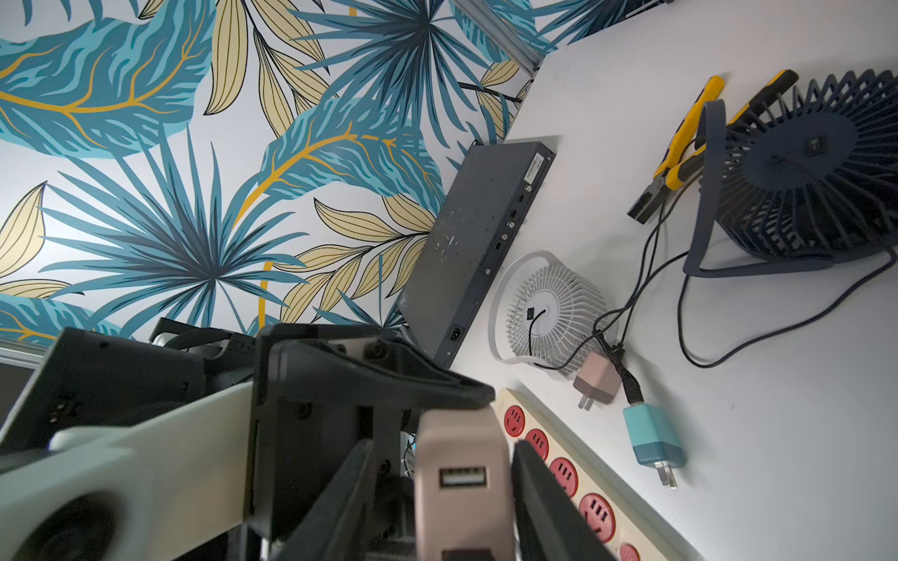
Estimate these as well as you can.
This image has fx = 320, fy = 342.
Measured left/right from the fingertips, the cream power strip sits 6 inches right.
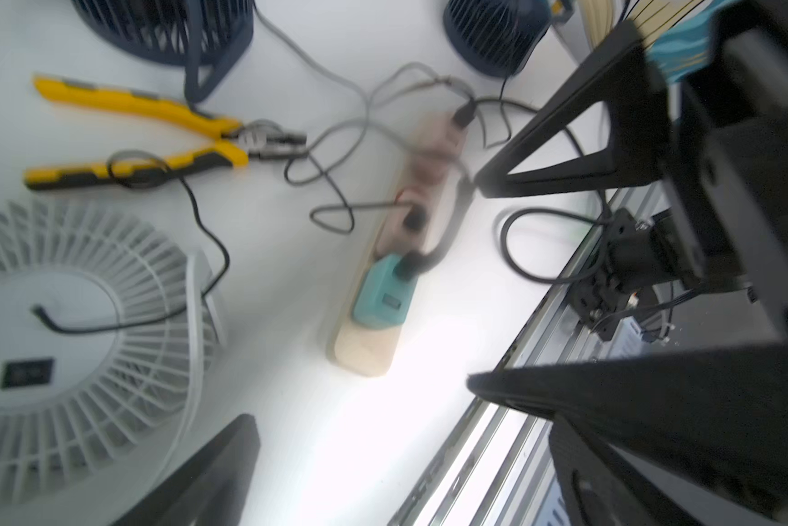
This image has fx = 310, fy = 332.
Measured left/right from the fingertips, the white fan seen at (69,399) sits 6 inches left.
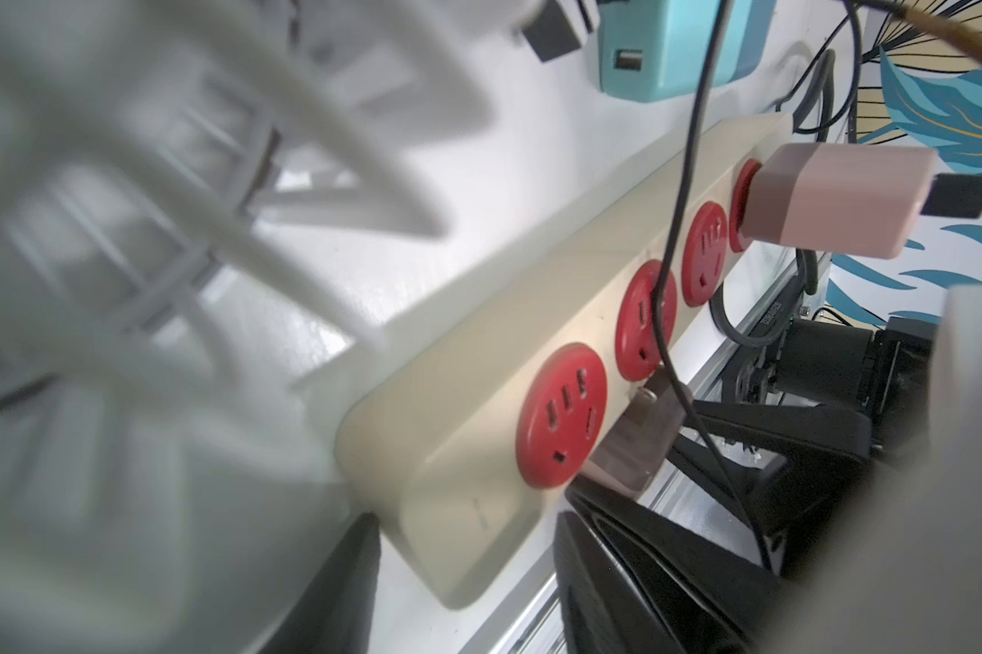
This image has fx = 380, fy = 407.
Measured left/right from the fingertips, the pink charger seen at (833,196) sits 5 inches right.
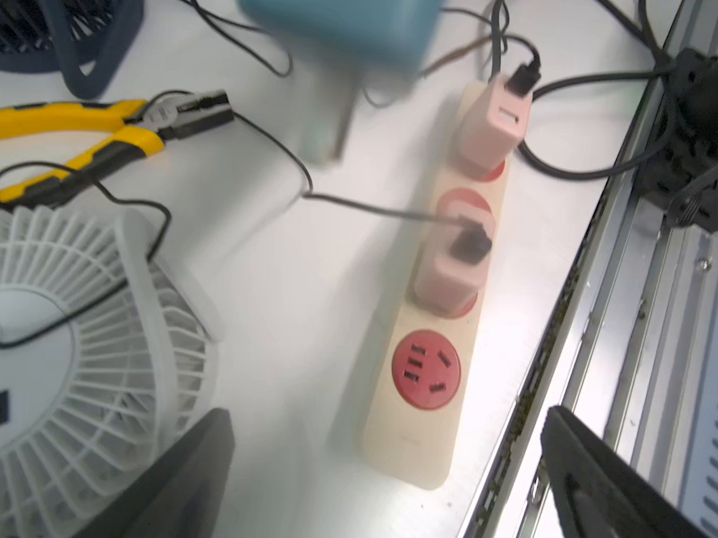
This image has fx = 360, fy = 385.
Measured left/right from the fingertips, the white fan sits 5 inches left.
